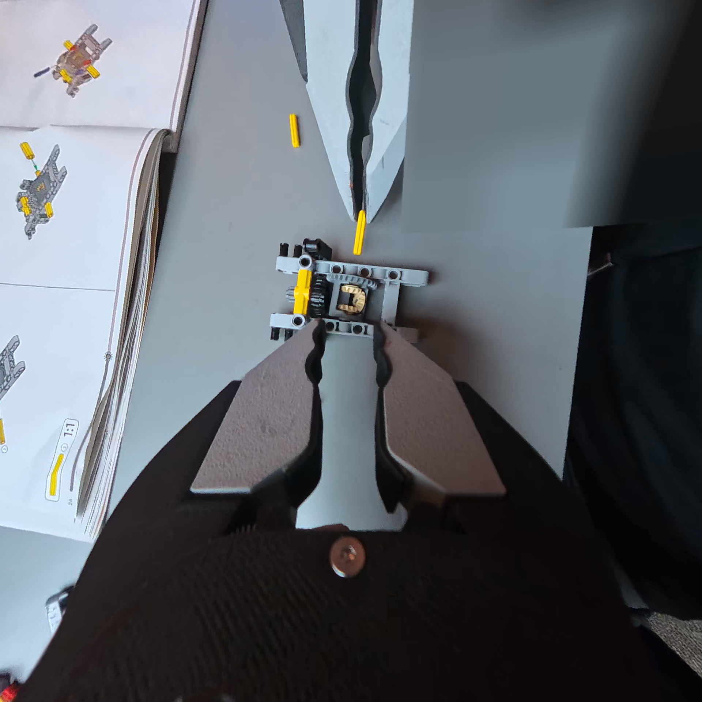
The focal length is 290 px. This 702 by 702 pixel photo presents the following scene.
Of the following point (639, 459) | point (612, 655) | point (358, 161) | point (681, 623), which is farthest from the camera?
point (681, 623)

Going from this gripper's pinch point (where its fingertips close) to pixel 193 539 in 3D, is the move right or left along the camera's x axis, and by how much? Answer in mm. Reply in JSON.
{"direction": "left", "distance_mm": 29}

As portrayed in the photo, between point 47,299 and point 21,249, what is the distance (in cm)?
4.4

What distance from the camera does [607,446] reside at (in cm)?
20.1

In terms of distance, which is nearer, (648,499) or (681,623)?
(648,499)

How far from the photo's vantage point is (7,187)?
20.7 cm

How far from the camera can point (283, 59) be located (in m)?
0.21

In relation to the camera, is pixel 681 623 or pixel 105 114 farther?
pixel 681 623

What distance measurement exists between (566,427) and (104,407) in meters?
0.26

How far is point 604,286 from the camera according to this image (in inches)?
7.60

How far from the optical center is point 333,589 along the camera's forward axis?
1.81 inches

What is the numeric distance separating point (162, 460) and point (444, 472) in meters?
0.07

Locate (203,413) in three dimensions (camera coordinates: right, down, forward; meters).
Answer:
(-0.041, 0.018, 0.082)

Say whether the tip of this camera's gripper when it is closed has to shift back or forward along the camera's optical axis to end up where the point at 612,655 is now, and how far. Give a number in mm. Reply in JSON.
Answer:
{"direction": "back", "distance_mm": 110}

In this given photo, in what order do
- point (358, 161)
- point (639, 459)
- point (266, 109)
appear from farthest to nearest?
1. point (266, 109)
2. point (639, 459)
3. point (358, 161)

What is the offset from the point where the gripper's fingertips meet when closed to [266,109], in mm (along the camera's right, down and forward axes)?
(-59, -155, 54)

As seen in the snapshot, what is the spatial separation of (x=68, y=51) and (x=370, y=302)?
0.31 m

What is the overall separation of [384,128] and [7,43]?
13.55 inches

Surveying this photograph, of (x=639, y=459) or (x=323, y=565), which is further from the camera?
(x=639, y=459)

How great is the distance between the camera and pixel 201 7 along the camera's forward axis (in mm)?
222

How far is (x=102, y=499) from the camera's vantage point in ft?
0.57

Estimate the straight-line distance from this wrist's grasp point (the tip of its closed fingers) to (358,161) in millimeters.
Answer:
83

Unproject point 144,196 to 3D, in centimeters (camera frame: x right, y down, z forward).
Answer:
(-13.2, -9.9, 18.8)

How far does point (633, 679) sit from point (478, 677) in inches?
0.88

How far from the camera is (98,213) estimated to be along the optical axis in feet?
0.63

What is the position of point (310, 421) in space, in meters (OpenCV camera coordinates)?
(-0.011, 0.019, 0.080)

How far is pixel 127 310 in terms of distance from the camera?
18.5 cm
